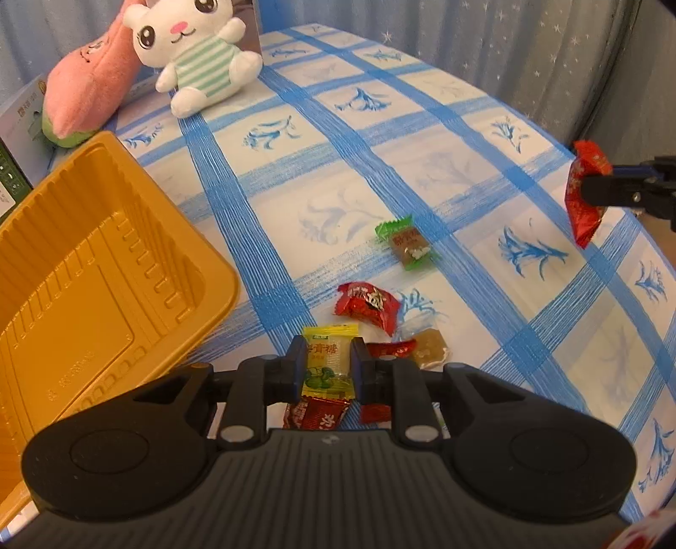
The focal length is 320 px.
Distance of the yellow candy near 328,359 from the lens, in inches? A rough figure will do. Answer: About 6 inches
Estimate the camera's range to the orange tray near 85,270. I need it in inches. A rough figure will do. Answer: About 8 inches
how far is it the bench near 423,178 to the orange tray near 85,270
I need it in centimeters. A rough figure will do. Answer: About 29 centimeters
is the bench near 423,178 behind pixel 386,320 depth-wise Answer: Yes
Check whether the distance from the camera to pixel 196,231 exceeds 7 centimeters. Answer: Yes
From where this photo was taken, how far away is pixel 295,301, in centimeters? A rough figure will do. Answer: About 19 centimeters
